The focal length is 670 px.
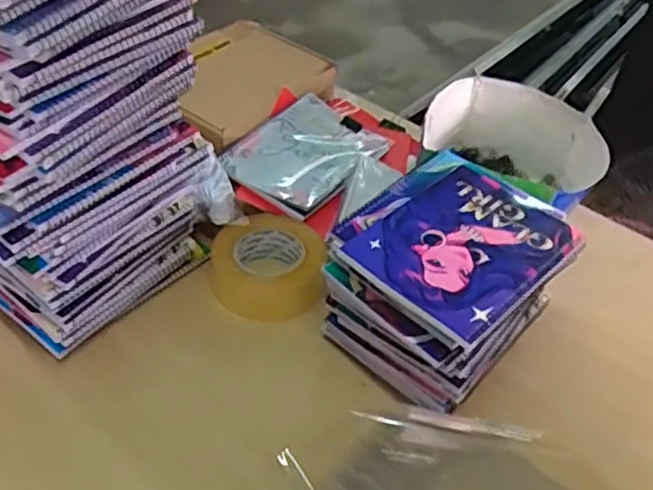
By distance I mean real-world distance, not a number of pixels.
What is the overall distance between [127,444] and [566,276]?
572 millimetres

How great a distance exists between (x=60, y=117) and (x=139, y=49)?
0.09m

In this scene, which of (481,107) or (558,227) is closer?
(558,227)

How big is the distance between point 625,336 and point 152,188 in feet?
1.93

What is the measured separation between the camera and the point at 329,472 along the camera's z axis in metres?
0.67

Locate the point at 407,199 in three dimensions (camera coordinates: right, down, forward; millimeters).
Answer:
(82, -48, 706)

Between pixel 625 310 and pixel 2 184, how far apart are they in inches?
28.94

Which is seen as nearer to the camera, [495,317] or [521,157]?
[495,317]

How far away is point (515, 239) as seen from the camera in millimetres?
672

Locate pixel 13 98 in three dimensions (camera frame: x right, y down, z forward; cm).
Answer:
(-23.9, -11.2, 48.7)

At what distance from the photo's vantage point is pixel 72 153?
0.56 m

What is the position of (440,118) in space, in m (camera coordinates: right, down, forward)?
(0.159, -0.181, 0.970)

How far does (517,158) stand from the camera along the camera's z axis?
1048 millimetres

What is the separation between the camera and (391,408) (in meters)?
0.71

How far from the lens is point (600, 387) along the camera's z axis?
0.79m

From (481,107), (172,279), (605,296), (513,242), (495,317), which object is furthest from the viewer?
(481,107)

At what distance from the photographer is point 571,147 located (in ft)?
3.21

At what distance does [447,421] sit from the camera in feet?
2.24

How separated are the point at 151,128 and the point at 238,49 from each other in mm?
534

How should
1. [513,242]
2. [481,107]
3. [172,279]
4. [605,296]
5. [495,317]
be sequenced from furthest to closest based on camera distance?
[481,107], [605,296], [172,279], [513,242], [495,317]

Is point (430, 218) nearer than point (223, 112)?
Yes

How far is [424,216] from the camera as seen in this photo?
0.68 meters

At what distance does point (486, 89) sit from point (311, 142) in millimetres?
266
